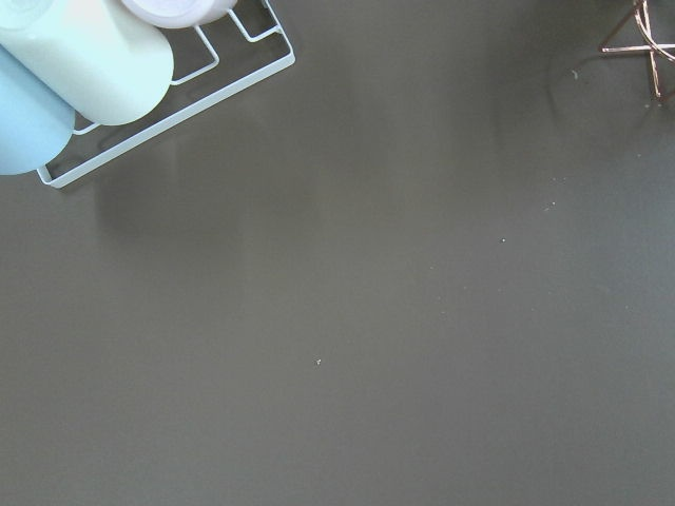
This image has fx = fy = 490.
The range from the camera to the spot at [501, 420] is 378 mm.
The distance between the camera and the spot at [419, 154] comes out to 406 mm.
Along the camera's viewing axis, the spot at [3, 442] is 398 mm out.
Taking depth into account, the spot at [69, 339] and the spot at [419, 154] are 327 mm apart.
